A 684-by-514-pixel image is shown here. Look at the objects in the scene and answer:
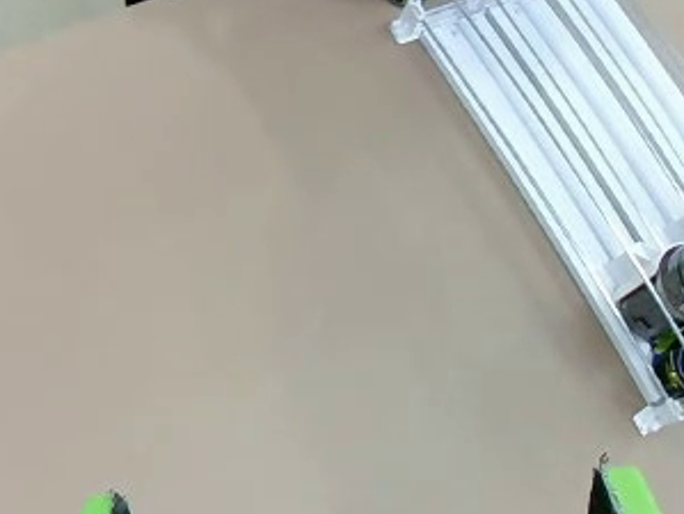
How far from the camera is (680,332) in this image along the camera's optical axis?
0.55 m

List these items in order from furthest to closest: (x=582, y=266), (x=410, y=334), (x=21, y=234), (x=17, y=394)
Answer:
(x=582, y=266) → (x=410, y=334) → (x=21, y=234) → (x=17, y=394)

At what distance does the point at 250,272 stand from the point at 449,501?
0.21 meters

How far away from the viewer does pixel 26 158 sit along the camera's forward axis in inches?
21.35

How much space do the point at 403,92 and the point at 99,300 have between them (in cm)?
28.4

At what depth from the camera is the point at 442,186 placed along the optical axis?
62.0 cm

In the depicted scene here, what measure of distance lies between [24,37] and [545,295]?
1.29 meters

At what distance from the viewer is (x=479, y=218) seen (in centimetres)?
61.8

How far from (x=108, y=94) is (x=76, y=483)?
10.79 inches

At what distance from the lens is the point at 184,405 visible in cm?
51.6

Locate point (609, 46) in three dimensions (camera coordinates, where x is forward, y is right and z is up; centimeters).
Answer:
(71.0, 24.3, 19.0)

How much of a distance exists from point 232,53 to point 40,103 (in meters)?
0.15

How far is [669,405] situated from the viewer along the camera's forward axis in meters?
0.59

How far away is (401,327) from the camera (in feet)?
1.88

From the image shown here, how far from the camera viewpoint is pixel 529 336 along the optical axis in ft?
1.96

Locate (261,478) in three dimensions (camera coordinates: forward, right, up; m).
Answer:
(0.513, -0.050, -0.141)

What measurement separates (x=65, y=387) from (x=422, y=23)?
39.2cm

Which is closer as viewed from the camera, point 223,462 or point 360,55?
point 223,462

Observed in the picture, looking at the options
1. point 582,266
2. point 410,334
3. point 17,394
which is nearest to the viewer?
point 17,394

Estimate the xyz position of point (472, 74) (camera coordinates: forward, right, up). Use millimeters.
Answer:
(653, 106, 147)

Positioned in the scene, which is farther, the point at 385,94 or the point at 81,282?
the point at 385,94

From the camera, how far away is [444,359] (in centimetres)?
57.3
